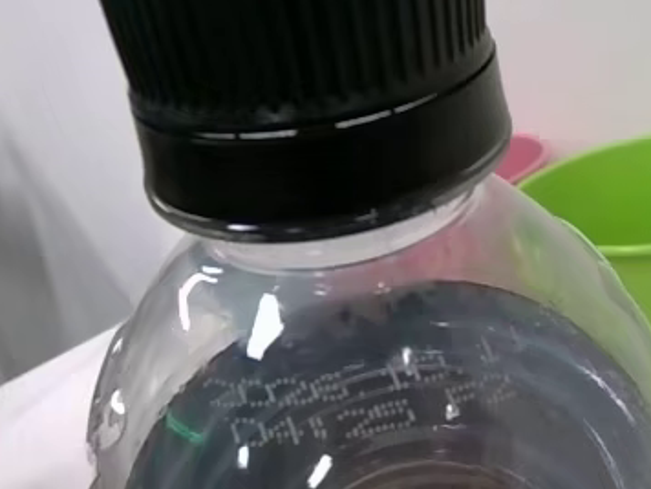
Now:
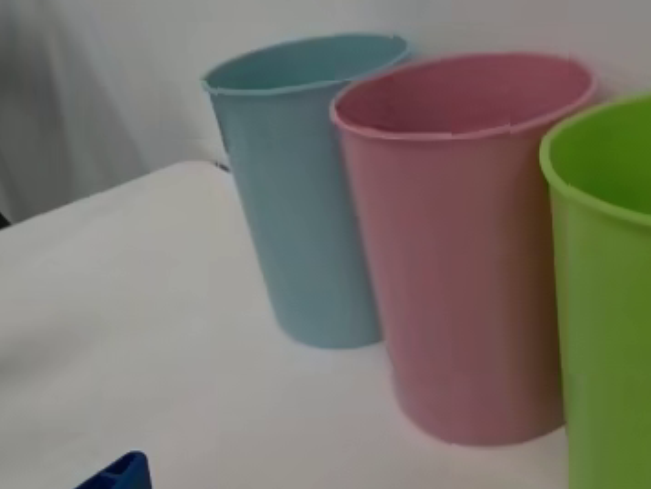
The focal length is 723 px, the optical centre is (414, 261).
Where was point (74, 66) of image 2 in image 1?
[56, 224]
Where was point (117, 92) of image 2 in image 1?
[101, 241]
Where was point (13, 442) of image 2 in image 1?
out of view
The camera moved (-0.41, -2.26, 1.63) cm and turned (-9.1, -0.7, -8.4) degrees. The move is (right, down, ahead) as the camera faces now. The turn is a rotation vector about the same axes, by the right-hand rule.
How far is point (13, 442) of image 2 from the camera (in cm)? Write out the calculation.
Same point in image 1: out of view, so can't triangulate
Depth ~ 54.2 cm
